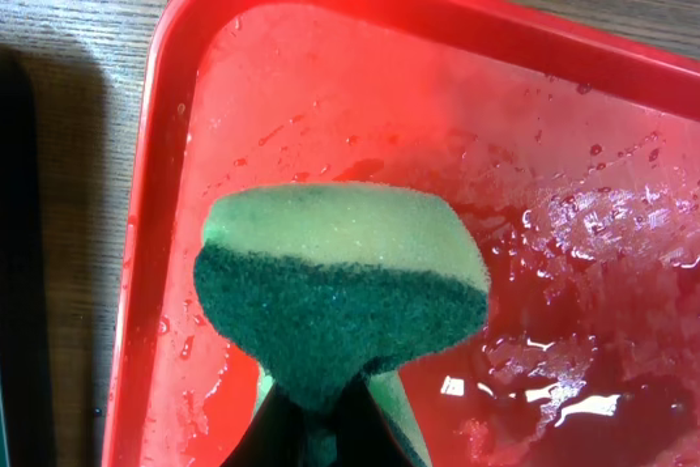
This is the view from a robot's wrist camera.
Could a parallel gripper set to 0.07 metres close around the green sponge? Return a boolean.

true

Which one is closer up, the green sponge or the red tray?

The green sponge is in front.

